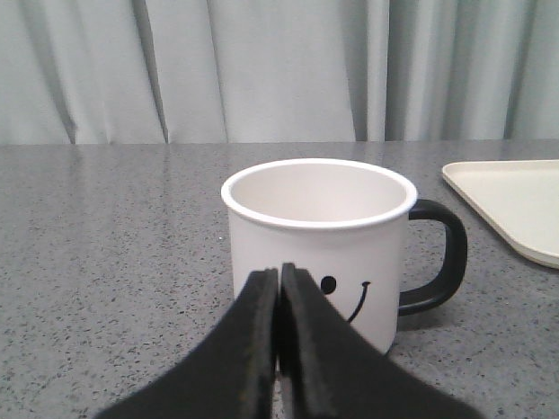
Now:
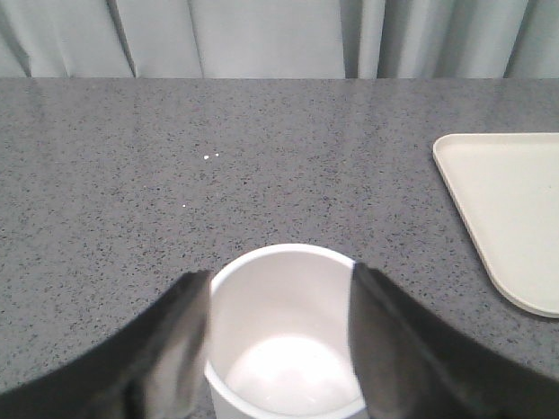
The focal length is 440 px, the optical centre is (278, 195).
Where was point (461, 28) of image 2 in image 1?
[457, 99]
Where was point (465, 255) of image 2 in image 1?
[483, 236]
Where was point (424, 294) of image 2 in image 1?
hidden
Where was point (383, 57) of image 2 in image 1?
[389, 124]
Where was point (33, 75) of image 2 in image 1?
[77, 142]
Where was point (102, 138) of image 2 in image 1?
[133, 174]
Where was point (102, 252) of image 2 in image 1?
[126, 236]
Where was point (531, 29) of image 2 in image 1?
[522, 97]
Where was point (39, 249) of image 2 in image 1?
[67, 235]
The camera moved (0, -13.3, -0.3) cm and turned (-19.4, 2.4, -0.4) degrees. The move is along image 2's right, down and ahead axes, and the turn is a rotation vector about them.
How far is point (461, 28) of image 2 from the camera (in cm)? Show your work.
Match in image 1: (457, 99)
Lens distortion: small
With the camera's turn undone = (457, 99) rotated by (19.4, -2.4, 0.4) degrees = (461, -72)
Parallax in y = -72 − 28 = -100 px
Pixels from centre = -72 − 195 = -267 px
Depth = (focal length × move down − pixels from centre × move ahead) / parallax = (440 × (-13.3) − (-267) × (-0.3)) / (-100) = (-5852 − 80.1) / (-100) = -5932.1 / (-100) = 59.3 cm
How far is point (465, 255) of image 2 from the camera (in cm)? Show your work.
Match in image 1: (483, 236)
Lens distortion: small
With the camera's turn undone = (483, 236) rotated by (19.4, -2.4, 0.4) degrees = (466, 87)
Parallax in y = 87 − 255 = -168 px
Pixels from centre = 87 − 195 = -108 px
Depth = (focal length × move down − pixels from centre × move ahead) / parallax = (440 × (-13.3) − (-108) × (-0.3)) / (-168) = (-5852 − 32.4) / (-168) = -5884.4 / (-168) = 35.0 cm
